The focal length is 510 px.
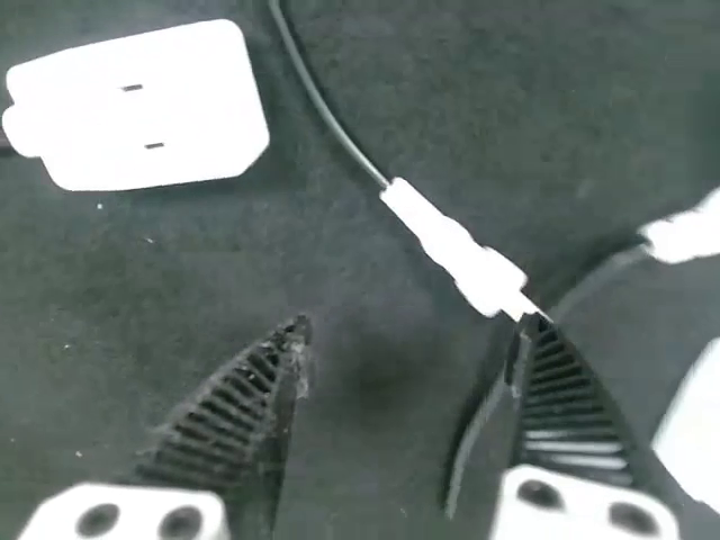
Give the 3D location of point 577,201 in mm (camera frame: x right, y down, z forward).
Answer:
(64, -17, 146)

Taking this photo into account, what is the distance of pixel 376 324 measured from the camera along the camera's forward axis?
0.159 m

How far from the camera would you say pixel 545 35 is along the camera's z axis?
0.410ft

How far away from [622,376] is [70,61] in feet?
0.612

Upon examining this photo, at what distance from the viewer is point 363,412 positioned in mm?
175

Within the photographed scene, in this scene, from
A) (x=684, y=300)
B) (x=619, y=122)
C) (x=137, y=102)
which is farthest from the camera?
(x=684, y=300)

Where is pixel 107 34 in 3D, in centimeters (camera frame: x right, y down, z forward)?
(-5.6, -5.2, 11.7)

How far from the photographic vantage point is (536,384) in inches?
4.09

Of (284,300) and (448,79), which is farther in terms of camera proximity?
(284,300)

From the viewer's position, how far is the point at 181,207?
0.137 meters

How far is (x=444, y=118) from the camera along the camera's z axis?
0.132 meters

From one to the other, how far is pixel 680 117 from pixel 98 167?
0.149m

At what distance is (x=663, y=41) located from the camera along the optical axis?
128 millimetres

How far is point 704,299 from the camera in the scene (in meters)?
0.165

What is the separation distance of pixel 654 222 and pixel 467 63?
75 millimetres

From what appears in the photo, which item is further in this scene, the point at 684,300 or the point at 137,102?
the point at 684,300

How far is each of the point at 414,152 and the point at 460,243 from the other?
3.0 cm

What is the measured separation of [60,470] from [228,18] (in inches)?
6.20

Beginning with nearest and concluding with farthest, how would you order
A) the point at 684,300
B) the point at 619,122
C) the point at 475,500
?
the point at 619,122 → the point at 684,300 → the point at 475,500

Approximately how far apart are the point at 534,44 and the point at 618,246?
0.217 ft

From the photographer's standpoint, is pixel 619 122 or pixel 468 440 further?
pixel 468 440

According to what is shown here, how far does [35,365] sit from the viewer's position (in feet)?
0.511

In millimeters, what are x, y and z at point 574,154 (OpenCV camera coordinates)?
(60, -29, 139)
